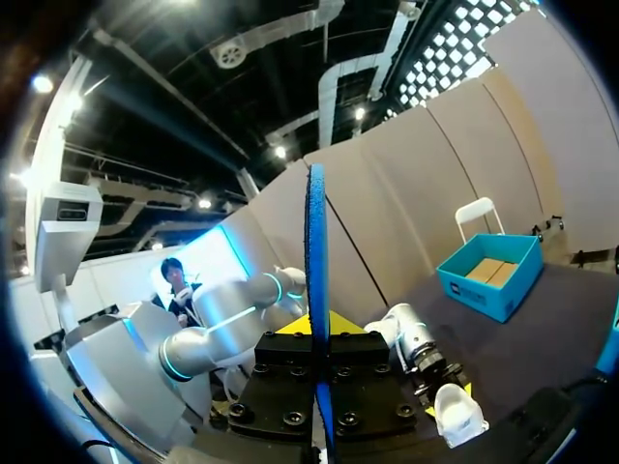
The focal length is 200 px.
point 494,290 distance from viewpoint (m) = 0.42
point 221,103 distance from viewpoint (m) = 3.13
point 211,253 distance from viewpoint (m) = 1.85
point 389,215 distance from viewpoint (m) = 1.87
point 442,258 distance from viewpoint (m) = 1.89
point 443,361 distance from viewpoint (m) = 0.35
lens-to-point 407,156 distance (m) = 1.77
